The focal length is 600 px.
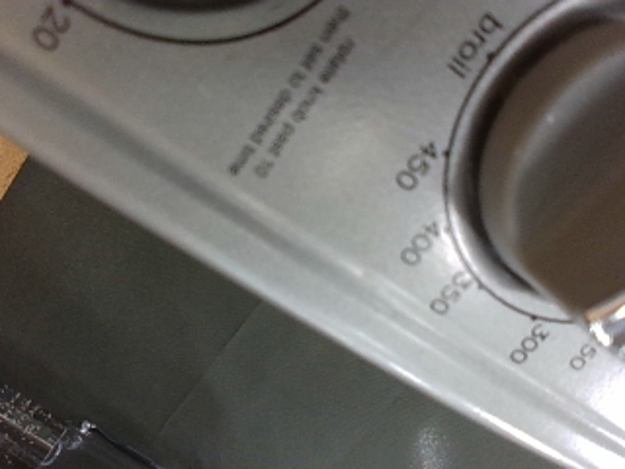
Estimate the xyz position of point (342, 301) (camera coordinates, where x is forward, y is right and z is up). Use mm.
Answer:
(75, 3, -9)

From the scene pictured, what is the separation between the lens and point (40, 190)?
42.8 centimetres

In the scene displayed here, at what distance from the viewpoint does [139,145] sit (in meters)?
0.066

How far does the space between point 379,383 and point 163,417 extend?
17.4 centimetres

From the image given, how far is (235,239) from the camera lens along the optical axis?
7.1cm

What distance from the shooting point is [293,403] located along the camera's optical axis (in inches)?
18.09

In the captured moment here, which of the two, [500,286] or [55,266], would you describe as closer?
[500,286]

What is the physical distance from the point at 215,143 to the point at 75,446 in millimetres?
470

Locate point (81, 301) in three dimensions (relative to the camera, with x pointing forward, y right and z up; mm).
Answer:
(449, -180, -52)

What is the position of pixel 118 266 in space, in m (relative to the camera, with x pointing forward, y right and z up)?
(0.439, -0.149, -0.025)

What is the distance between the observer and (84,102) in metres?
0.065

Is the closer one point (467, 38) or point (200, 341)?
point (467, 38)

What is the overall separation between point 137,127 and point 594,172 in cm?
4.9

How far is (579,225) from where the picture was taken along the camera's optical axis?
0.063m

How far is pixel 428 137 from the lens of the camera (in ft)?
0.226

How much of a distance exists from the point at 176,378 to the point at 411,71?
17.05 inches

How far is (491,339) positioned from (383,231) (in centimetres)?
2.2

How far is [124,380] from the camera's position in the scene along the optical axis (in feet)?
1.530

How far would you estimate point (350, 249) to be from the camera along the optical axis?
72 mm

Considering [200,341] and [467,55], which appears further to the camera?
[200,341]

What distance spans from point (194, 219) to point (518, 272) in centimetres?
3.9
